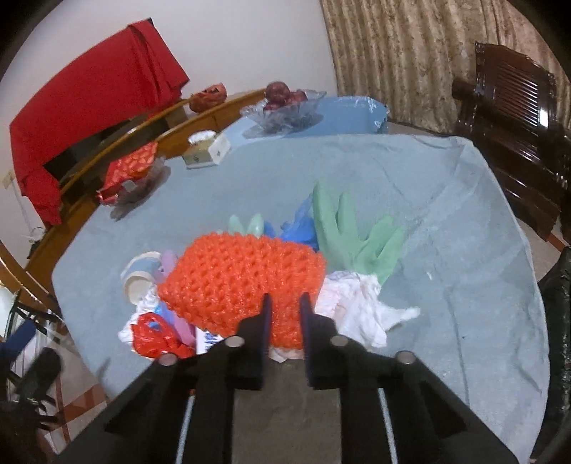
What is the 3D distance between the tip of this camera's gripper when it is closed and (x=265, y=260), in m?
0.029

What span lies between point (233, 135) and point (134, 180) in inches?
15.15

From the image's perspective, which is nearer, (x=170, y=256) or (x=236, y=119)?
(x=170, y=256)

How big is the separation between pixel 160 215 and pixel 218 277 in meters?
0.374

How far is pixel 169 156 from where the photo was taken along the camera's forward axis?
3.433 ft

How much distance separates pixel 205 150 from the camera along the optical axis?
1.601 ft

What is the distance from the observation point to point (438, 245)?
20.3 cm

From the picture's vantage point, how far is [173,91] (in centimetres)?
88.0

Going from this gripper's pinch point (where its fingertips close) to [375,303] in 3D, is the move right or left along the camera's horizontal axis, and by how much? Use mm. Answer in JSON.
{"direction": "right", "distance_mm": 55}

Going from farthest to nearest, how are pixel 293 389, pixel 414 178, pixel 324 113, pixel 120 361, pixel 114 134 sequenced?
1. pixel 114 134
2. pixel 324 113
3. pixel 414 178
4. pixel 120 361
5. pixel 293 389

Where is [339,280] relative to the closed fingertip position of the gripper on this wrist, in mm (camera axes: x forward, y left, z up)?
(7, -33, 13)

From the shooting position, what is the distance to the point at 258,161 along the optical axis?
45.1cm

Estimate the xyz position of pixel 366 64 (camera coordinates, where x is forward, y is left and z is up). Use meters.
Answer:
(1.521, -0.791, 1.763)

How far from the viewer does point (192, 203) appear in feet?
1.336

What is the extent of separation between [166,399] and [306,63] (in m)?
2.434

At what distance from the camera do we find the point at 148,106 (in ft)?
2.847

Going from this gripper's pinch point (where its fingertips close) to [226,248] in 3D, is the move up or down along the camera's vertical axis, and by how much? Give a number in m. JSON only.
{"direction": "up", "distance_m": 0.033}

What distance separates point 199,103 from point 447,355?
1.483 meters

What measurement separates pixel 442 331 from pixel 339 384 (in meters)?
0.146

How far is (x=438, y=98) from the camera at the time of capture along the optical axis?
1.267 m

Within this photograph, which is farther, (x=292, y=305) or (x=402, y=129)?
(x=402, y=129)

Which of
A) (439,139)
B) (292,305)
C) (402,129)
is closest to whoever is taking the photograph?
(292,305)

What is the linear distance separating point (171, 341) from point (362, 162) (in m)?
0.375

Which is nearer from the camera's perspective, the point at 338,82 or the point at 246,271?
the point at 246,271

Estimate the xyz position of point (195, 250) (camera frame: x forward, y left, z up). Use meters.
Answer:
(0.147, 0.064, -0.005)

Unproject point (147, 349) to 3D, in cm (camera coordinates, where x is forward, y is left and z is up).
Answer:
(14.9, 12.1, -9.3)

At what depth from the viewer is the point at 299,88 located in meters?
1.755
